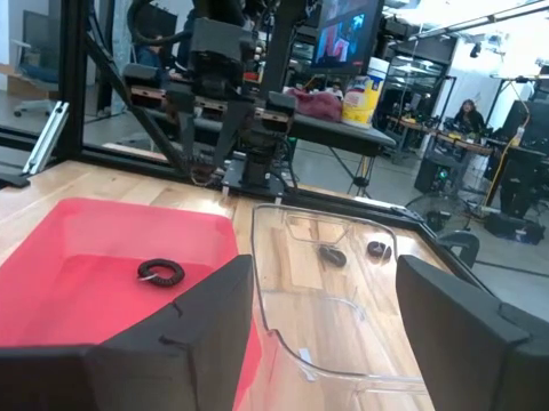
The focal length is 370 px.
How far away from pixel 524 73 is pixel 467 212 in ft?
8.222

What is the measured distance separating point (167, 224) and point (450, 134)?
4.586 m

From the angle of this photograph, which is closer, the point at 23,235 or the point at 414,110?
the point at 23,235

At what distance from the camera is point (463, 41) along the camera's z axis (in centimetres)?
479.3

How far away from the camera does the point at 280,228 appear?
2.115 feet

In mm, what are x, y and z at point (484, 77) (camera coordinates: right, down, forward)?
(2747, -1684, 4681)

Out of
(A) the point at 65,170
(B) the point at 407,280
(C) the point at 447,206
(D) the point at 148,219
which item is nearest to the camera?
(B) the point at 407,280

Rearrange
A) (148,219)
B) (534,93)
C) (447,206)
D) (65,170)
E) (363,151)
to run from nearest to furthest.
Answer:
1. (148,219)
2. (65,170)
3. (363,151)
4. (447,206)
5. (534,93)

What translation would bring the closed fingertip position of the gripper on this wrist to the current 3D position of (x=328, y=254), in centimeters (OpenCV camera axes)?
(7.1, 5.8, 48.0)

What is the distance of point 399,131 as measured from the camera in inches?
192.64

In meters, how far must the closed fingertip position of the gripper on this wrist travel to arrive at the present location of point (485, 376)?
0.050

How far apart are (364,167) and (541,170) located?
11.688ft

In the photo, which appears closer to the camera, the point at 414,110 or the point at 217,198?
the point at 217,198

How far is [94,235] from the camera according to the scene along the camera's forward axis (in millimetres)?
435

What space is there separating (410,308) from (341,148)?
104.5 cm

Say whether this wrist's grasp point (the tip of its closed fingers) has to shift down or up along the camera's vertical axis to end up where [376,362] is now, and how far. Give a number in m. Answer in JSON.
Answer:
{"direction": "down", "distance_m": 0.142}

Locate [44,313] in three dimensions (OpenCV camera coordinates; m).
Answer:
(-0.206, 0.097, 0.342)

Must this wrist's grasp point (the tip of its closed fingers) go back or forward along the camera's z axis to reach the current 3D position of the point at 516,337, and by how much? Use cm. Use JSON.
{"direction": "back", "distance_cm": 4.9}

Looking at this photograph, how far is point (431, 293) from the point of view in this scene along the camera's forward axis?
8.3 cm

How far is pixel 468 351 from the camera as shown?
0.069 metres

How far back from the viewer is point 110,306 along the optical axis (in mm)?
369

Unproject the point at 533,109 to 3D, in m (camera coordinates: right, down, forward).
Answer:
(3.276, -1.223, 4.479)

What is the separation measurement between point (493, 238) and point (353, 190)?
299.9cm

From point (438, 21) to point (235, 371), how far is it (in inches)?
220.81

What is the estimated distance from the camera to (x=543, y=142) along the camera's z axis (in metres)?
4.376

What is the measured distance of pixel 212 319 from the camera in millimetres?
68
